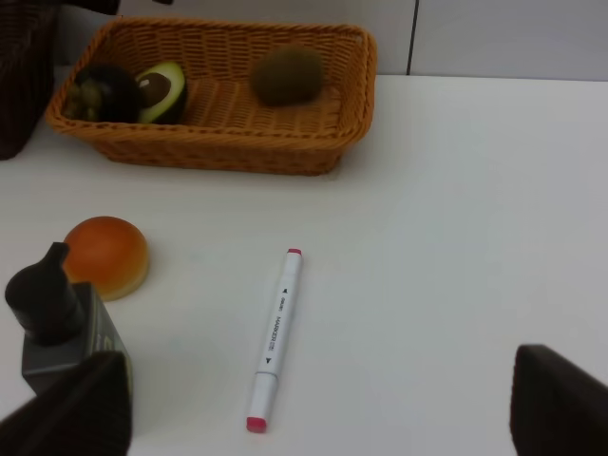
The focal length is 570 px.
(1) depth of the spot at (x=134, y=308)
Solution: 458 mm
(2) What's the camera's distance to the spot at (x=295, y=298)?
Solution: 456 mm
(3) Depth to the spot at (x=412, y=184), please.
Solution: 545 mm
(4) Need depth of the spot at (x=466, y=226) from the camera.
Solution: 507 mm
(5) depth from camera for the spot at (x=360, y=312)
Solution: 450 mm
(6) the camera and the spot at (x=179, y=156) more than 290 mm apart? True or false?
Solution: true
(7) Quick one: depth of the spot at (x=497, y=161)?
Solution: 563 mm
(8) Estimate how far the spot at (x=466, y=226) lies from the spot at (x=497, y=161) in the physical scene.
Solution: 97 mm
